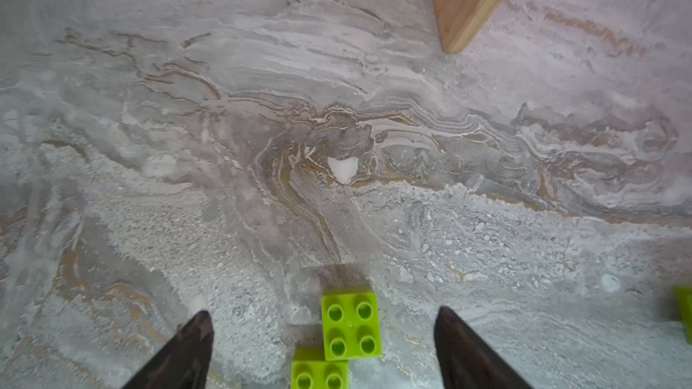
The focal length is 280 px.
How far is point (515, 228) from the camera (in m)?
0.178
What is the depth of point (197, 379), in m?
0.085
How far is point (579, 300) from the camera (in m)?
0.169
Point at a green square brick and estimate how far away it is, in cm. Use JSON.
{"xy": [320, 378], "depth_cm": 15.1}
